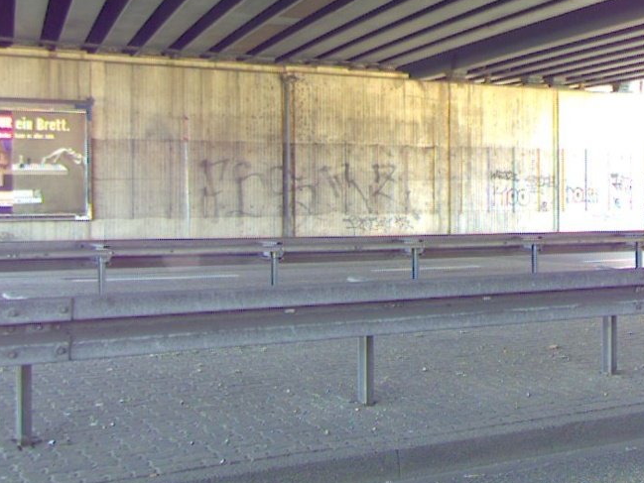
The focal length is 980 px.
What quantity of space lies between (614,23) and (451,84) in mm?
6962

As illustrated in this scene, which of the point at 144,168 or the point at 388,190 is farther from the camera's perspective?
the point at 388,190

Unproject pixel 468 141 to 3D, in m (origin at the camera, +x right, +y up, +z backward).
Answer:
(4.63, 3.03, -30.43)

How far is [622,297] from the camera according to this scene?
645 centimetres

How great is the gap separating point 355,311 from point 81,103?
21.0 m

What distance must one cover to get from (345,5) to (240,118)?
7.18 meters

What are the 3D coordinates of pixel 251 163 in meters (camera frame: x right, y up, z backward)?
(-1.94, 2.10, -27.30)

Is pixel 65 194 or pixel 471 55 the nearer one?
pixel 65 194

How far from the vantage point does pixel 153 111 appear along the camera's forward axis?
1022 inches

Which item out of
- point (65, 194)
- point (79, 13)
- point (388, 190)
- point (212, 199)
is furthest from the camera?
point (388, 190)

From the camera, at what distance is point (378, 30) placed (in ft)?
79.3

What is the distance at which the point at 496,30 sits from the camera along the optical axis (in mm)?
27780

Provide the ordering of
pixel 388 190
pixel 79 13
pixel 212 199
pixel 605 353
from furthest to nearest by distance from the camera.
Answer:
pixel 388 190 > pixel 212 199 > pixel 79 13 > pixel 605 353

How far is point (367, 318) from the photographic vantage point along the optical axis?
5.51m

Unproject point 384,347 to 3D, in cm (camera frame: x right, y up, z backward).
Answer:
(50, -79, -767)

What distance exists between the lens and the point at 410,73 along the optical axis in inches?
1153

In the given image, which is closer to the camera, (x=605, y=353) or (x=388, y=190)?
(x=605, y=353)

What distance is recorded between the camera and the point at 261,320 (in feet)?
17.2

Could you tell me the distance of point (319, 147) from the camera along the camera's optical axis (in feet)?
92.3

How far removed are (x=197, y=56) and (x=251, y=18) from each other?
9.66ft

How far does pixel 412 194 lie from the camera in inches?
1165

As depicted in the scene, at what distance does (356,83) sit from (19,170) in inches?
382

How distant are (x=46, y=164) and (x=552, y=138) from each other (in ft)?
53.1
